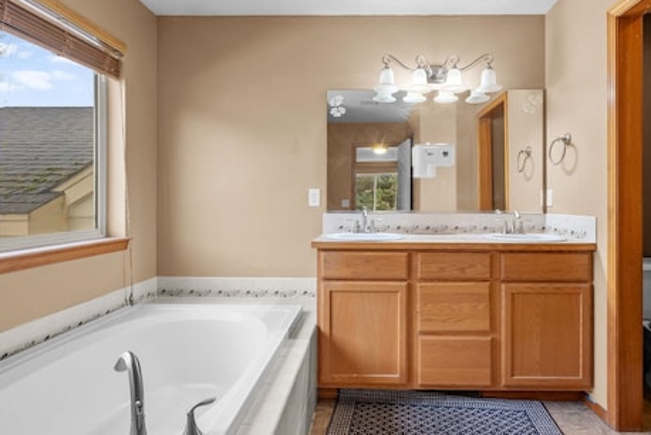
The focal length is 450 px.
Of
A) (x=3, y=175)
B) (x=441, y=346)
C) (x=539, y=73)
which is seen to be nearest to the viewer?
(x=3, y=175)

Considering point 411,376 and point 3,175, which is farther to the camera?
point 411,376

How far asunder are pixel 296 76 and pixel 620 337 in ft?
7.77

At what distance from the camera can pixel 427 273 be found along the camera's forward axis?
2352mm

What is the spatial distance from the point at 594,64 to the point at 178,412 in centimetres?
264

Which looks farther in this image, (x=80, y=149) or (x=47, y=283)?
(x=80, y=149)

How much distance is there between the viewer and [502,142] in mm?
2843

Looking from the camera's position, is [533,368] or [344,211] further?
[344,211]

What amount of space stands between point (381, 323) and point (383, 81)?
1.47 metres

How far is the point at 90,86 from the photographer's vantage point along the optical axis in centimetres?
257

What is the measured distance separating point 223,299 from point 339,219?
2.90 ft

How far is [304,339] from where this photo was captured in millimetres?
2150

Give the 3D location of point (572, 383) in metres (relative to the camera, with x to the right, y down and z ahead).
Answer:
(1.30, 0.87, 2.28)

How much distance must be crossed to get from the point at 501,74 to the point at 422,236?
1.20m

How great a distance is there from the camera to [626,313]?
2.06m

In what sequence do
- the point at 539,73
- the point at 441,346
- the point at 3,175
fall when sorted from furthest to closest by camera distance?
the point at 539,73
the point at 441,346
the point at 3,175

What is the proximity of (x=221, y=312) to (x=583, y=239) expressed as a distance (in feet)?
6.47

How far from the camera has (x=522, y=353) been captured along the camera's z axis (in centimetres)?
231

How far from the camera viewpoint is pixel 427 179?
2893 millimetres

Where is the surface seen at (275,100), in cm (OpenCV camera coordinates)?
(-32, -78, 297)

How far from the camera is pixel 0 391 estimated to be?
1545 mm

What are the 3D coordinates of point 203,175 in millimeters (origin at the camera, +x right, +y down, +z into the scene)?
(-795, -281, 3037)

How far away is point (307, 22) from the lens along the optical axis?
292 centimetres
